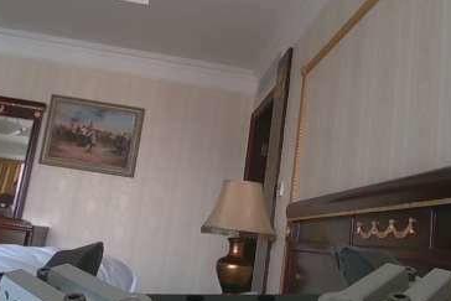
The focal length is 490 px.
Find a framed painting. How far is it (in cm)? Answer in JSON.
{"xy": [89, 136], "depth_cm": 398.9}
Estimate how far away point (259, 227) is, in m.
2.61
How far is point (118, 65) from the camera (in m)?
4.13
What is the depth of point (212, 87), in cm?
417.2
